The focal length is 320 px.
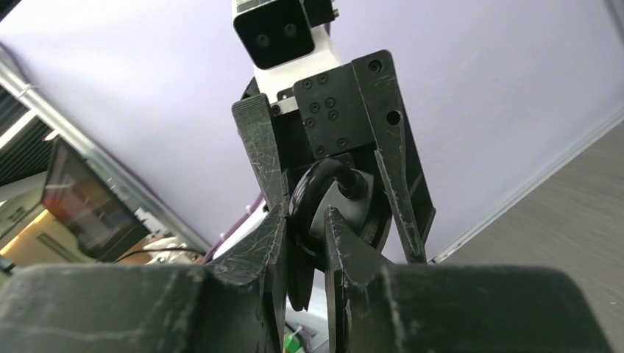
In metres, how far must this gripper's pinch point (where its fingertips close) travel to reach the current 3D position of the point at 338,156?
0.054

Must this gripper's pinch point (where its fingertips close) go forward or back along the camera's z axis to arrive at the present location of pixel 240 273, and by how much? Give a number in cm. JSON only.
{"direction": "back", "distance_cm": 7.7}

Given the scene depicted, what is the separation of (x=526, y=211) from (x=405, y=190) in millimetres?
614

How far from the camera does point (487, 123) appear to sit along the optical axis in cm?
72.0

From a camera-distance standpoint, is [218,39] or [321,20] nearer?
[321,20]

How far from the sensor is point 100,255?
1.993 feet

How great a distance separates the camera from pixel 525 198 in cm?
65.3

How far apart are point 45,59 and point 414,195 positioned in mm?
702

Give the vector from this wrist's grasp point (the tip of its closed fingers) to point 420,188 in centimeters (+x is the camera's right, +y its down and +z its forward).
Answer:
(6.2, -1.1, 2.6)

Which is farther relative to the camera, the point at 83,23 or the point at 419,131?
the point at 419,131

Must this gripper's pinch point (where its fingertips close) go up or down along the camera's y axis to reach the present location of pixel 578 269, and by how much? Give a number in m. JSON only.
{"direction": "down", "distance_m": 0.126}

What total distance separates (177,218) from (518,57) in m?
0.817

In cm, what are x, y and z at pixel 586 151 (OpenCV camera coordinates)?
(54.9, -5.1, 63.2)

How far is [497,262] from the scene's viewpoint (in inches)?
23.23

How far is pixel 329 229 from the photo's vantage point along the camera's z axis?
11.9 cm

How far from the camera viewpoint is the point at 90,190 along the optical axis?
0.543 m

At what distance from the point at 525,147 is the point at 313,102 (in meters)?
0.754

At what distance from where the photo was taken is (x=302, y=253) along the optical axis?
0.449 ft

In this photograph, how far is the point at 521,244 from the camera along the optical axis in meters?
0.582

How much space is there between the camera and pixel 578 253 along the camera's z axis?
50.2cm

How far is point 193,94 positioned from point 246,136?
0.496 meters

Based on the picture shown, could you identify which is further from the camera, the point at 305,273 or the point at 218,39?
the point at 218,39

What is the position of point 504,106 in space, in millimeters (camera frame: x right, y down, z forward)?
(431, -161, 714)

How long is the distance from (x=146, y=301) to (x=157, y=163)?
679 mm

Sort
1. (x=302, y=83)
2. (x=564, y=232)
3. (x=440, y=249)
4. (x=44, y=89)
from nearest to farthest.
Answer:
(x=302, y=83) < (x=564, y=232) < (x=44, y=89) < (x=440, y=249)

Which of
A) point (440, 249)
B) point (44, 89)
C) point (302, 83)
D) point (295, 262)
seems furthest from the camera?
point (440, 249)

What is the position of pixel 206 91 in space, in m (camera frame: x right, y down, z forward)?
(-0.209, -0.166, 0.614)
